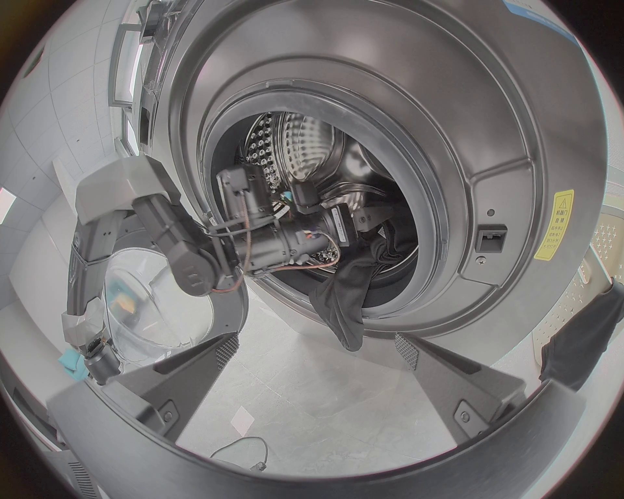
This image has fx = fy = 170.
**Question:** What depth does the camera see the dark garment at column 343, row 305 at? Spell it out.
**Answer:** twenty-five centimetres

**Question:** How far back from the lens is the point at column 378, row 154? Spell it out.
**Answer:** nine centimetres

**Question:** Between the point at column 329, row 386 and the point at column 409, row 295, what's closest to the camera?
**Answer:** the point at column 409, row 295

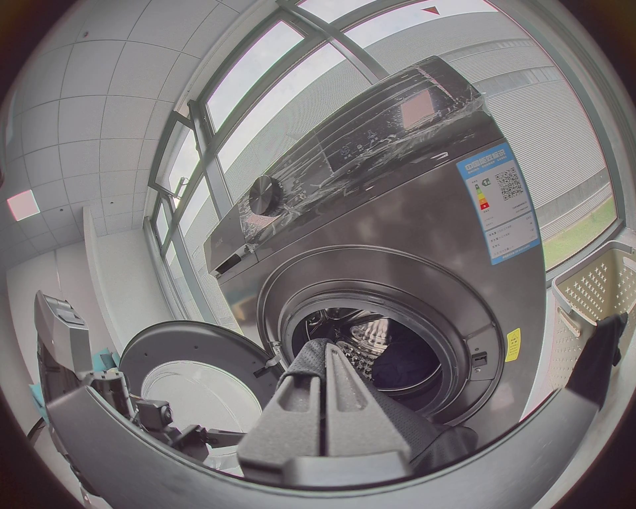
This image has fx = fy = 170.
**Question:** What depth does the camera see the point at column 206, row 137 at? Spell it out.
**Answer:** one hundred thirty-eight centimetres

**Question:** How far back from the lens is the point at column 285, row 117? Spell it out.
**Answer:** one hundred four centimetres

**Question:** Between the point at column 402, row 268 and the point at column 263, row 245, what's closest to the camera?
**Answer:** the point at column 402, row 268

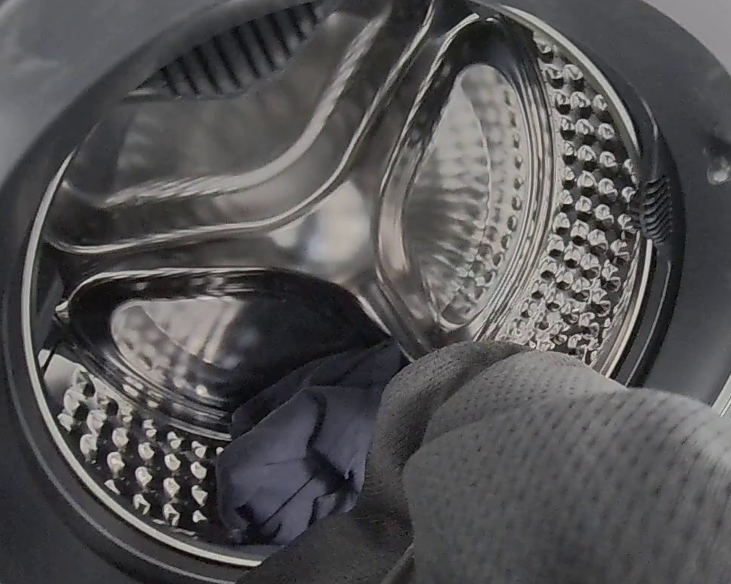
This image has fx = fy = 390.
**Question:** What depth does the camera see the drum at column 331, row 201 at? Spell it out.
**Answer:** thirty-three centimetres

**Question:** How far back from the lens is the point at column 299, row 373? Spell it out.
**Answer:** thirty-nine centimetres

**Question:** Between the point at column 515, row 226 and the point at column 299, row 101, what's closest to the camera?
**Answer:** the point at column 299, row 101

